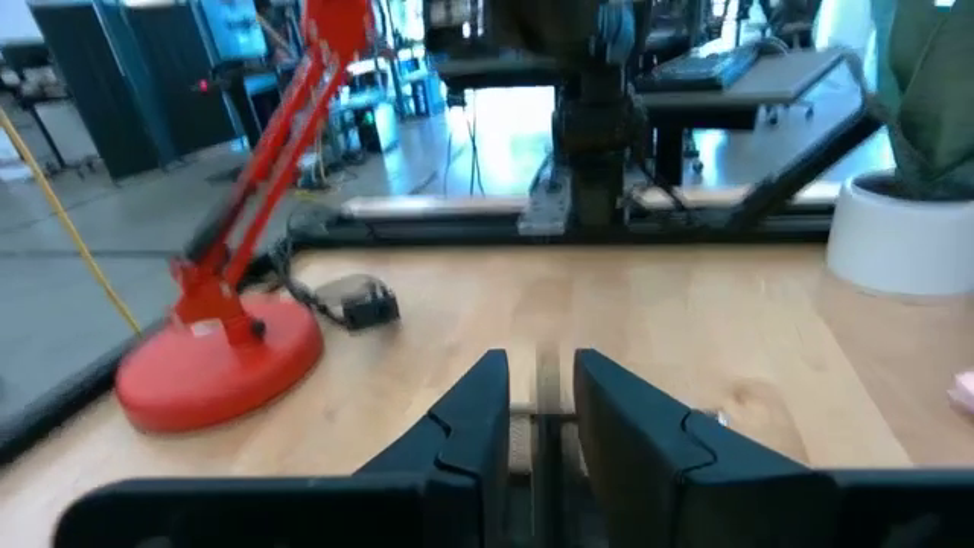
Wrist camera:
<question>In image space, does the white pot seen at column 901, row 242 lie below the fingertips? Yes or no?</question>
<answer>no</answer>
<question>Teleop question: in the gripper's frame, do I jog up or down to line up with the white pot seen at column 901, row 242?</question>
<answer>down</answer>
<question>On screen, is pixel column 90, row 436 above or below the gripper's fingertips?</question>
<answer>below</answer>
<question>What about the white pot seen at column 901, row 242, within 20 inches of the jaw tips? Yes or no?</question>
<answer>yes</answer>
